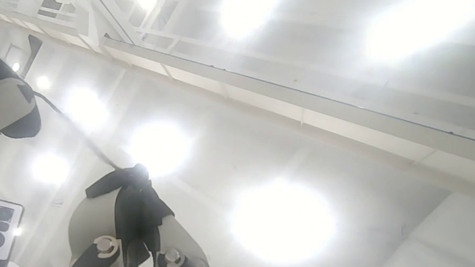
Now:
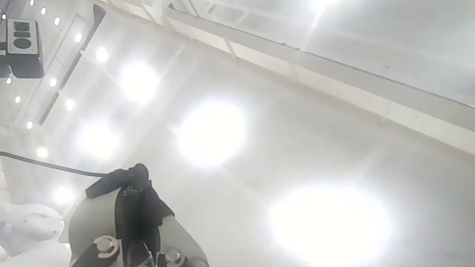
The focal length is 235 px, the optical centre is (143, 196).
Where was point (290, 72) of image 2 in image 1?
[221, 89]
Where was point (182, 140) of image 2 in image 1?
[136, 159]
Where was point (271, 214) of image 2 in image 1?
[227, 218]
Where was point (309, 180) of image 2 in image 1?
[254, 182]
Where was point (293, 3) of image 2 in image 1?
[214, 31]
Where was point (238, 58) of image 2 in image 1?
[175, 79]
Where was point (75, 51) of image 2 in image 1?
hidden
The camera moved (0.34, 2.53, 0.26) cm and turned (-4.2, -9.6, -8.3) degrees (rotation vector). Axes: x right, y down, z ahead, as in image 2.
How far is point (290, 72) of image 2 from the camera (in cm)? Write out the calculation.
In image 1: (221, 89)
Lens distortion: small
Without the rotation = (221, 89) rotated by (4.2, 9.6, 8.3) degrees = (290, 75)
Shift in y = 75 - 72 = 3 px, too small to triangulate
Depth ≈ 221.1 cm
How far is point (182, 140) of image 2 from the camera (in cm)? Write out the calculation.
In image 1: (136, 159)
Lens distortion: small
Without the rotation = (136, 159) rotated by (4.2, 9.6, 8.3) degrees = (183, 143)
Shift in y = 143 - 140 = 3 px, too small to triangulate
Depth ≈ 317.2 cm
